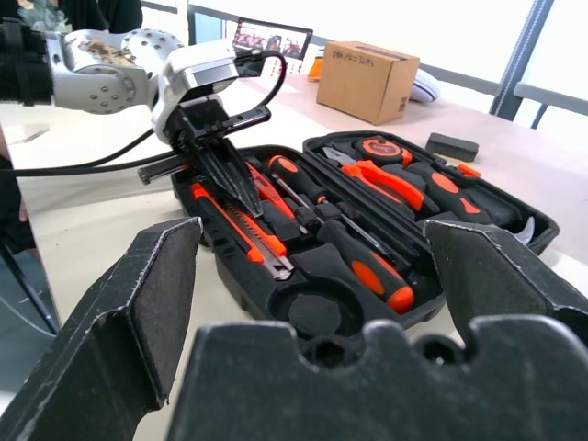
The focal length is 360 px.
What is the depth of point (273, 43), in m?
1.004
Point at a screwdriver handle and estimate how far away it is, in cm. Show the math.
Location: (372, 270)
Edge pixels: (321, 226), (412, 305)
Apparent size = sqrt((412 - 321)^2 + (305 - 226)^2) = 121 px
Actual size: about 9.1 cm
Distance from the camera = focal length * actual size / apparent size = 360 * 9.1 / 121 = 27.1 cm
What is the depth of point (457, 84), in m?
0.848
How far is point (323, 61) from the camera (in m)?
0.600
